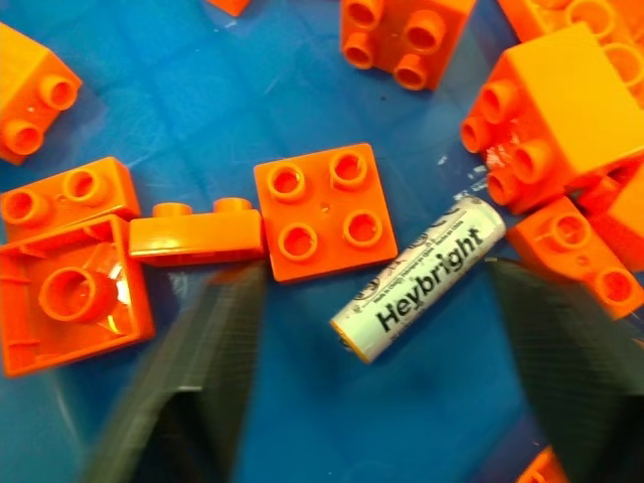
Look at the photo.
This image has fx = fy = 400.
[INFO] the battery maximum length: 5 centimetres
